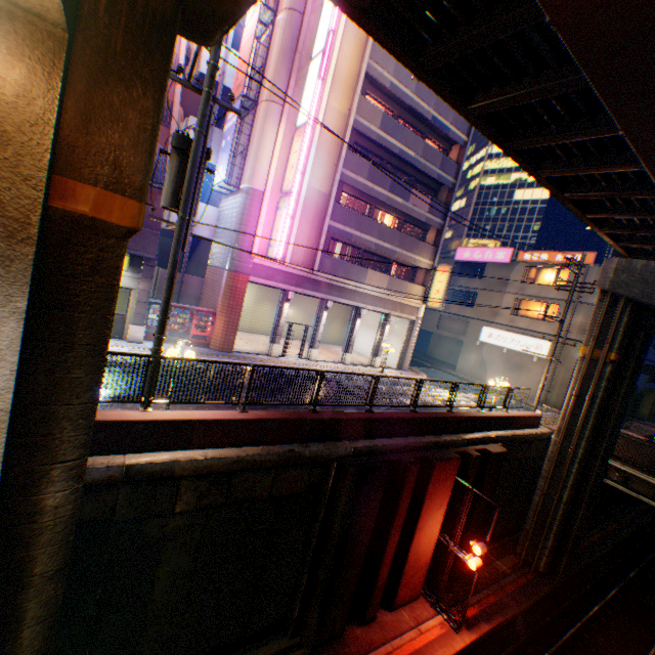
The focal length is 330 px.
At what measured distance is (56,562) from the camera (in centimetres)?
449

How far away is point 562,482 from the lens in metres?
15.4

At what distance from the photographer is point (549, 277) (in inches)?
1123

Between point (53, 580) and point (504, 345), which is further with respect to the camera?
point (504, 345)

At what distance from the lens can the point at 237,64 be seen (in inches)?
752

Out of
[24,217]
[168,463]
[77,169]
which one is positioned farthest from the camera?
[168,463]

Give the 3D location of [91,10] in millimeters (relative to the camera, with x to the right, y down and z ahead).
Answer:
(-2473, -3321, 3434)

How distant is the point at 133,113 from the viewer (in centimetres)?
382

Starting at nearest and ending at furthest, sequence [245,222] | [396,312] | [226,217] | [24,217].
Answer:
[24,217], [245,222], [226,217], [396,312]

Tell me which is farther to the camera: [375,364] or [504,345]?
[504,345]

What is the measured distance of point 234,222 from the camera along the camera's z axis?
1814cm

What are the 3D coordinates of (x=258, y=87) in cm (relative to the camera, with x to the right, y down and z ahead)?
(-385, -1337, 1825)

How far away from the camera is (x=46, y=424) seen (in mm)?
4043

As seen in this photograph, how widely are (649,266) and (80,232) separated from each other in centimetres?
1929

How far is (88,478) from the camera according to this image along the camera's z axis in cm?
635

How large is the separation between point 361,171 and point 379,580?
810 inches

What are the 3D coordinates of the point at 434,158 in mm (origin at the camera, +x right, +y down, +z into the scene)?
(7623, -12073, 23344)

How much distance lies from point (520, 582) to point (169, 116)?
2761 centimetres

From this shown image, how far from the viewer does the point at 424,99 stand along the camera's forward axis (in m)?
21.8

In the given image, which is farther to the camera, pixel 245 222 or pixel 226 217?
pixel 226 217

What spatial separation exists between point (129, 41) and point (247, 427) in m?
7.43

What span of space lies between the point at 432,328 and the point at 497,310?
295 inches

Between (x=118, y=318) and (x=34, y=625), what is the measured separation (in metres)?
13.4
